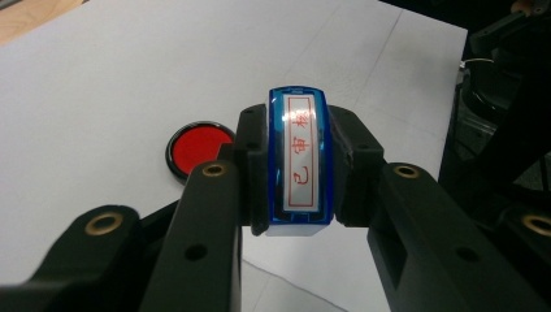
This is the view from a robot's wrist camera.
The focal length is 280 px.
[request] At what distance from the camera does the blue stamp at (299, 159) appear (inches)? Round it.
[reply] 4 inches
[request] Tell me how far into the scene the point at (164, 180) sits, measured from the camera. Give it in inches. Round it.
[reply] 10 inches
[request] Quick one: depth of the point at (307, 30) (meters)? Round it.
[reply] 0.40 meters
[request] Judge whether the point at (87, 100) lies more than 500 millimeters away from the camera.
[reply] no
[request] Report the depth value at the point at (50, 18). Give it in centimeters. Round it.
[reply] 38 centimeters
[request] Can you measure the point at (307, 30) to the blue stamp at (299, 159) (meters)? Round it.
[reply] 0.35 meters
